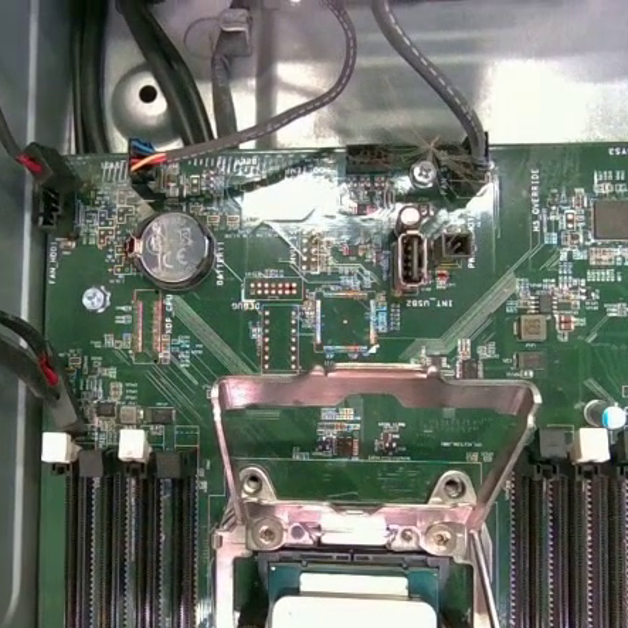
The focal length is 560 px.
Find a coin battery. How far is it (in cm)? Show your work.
Location: (172, 251)
Edges: (144, 221), (202, 278)
Span in pixels = sqrt((202 - 144)^2 + (278 - 221)^2) = 81 px
True span ≈ 2.2 cm
Depth = focal length * true span / span in pixels = 560 * 2.2 / 81 = 15.2 cm
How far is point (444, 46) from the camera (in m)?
0.169
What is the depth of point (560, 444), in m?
0.151
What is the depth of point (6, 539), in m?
0.156
